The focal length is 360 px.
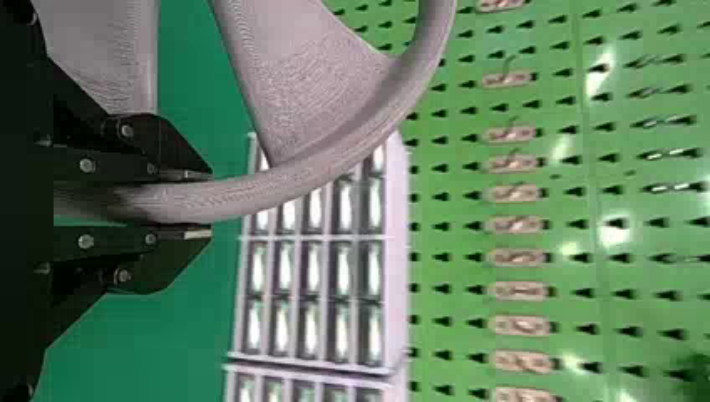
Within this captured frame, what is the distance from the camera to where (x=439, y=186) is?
1.969 ft

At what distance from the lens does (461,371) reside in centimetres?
53.4

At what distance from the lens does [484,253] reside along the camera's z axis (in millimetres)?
558

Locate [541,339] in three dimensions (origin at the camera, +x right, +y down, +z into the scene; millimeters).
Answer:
(263, 192, 510)

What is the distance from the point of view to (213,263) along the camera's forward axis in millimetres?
471

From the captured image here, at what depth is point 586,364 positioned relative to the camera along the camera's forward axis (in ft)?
1.63

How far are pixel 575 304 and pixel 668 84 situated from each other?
35.4 centimetres

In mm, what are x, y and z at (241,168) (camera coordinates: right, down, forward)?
(-169, -53, 533)

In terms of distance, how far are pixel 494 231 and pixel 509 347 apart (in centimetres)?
17.0

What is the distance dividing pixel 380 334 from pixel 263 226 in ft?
0.71

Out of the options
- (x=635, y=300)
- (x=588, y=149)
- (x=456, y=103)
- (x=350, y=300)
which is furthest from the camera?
(x=456, y=103)

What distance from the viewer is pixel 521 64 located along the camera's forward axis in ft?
1.97

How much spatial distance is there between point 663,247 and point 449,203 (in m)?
0.29

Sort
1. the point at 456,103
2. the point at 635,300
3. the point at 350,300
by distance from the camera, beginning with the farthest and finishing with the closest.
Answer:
the point at 456,103
the point at 635,300
the point at 350,300

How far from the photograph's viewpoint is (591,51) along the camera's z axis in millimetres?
570

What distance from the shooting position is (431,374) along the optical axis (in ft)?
1.79

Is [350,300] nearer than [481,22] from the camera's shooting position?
Yes

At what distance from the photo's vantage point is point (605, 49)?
1.855 feet

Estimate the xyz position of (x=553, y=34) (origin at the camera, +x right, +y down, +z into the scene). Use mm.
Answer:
(326, -283, 595)

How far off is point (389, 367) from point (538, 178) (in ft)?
1.18

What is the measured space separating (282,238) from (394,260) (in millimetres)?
157

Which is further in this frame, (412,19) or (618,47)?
(412,19)

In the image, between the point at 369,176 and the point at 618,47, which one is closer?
the point at 369,176
